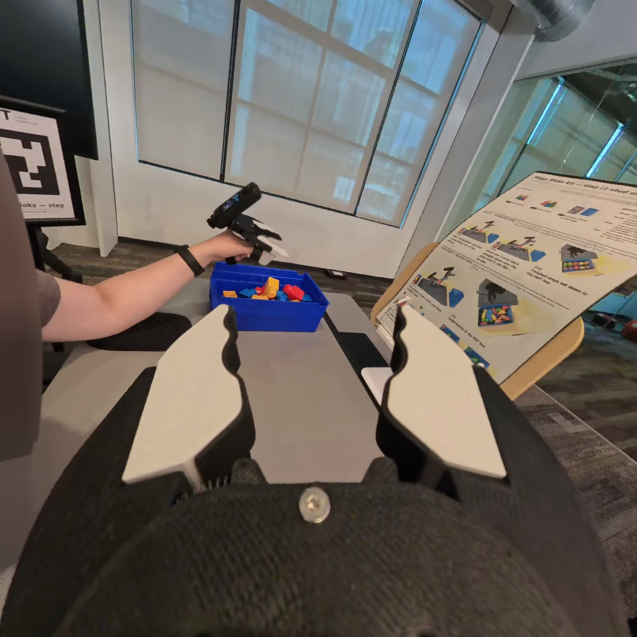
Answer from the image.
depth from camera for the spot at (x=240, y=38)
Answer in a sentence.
Its depth is about 2.2 metres.
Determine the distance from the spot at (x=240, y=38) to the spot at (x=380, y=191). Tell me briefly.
1.9 metres or so.
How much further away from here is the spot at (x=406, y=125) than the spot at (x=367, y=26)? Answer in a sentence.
My estimate is 0.5 metres.
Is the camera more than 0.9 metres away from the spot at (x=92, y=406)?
No
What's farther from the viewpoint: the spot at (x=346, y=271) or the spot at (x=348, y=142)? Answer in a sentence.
That would be the spot at (x=346, y=271).
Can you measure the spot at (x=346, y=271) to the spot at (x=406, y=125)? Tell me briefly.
Close to 1.7 metres.
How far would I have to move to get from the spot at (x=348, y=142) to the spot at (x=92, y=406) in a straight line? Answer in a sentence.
My estimate is 3.3 metres.
